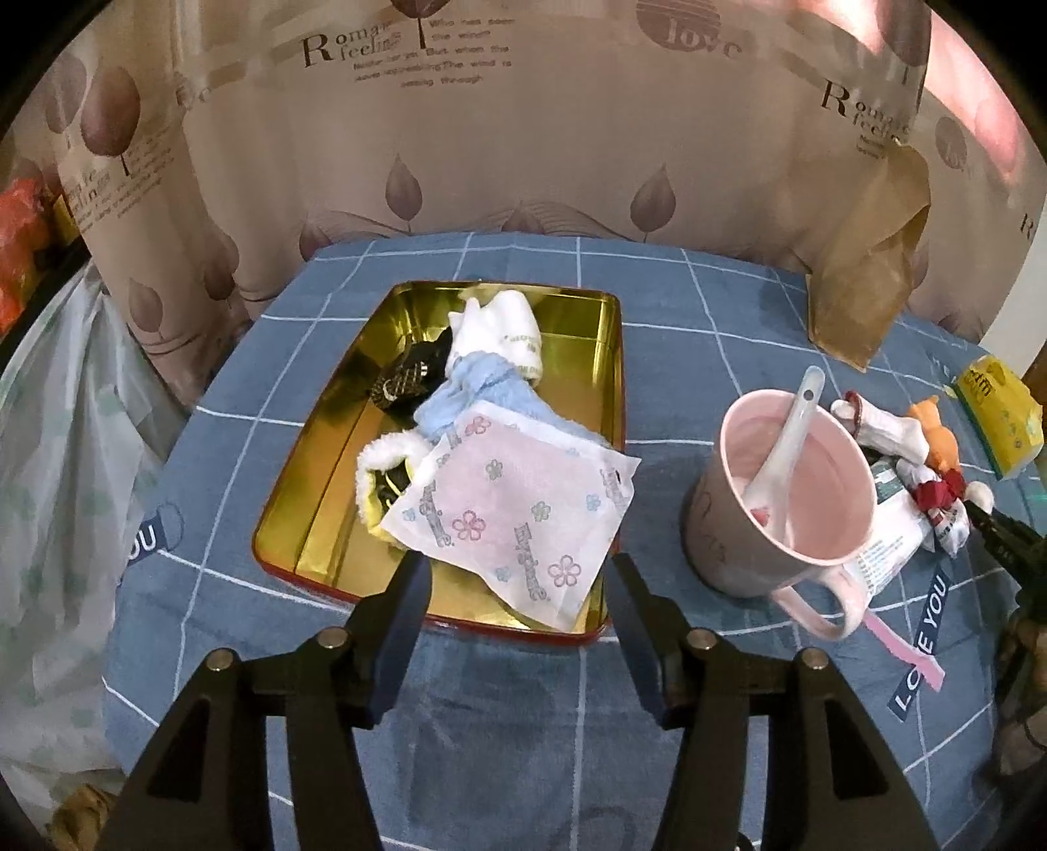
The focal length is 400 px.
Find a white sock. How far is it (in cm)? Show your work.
Position in the image: (504, 334)
Opposite edges: (451, 332), (541, 336)
Size in pixels = √((541 − 451)² + (336 − 332)²) = 90 px
Real size ≈ 6.1 cm
Depth = focal length × real size / size in pixels = 400 × 6.1 / 90 = 27.1 cm
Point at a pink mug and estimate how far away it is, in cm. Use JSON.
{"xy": [799, 485], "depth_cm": 19.2}
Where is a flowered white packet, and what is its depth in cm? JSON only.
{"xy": [517, 511], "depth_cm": 17.3}
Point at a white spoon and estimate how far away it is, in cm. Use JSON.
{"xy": [786, 433], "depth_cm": 17.7}
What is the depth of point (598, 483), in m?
0.177
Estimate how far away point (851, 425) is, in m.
0.228
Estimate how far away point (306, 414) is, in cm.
27.8
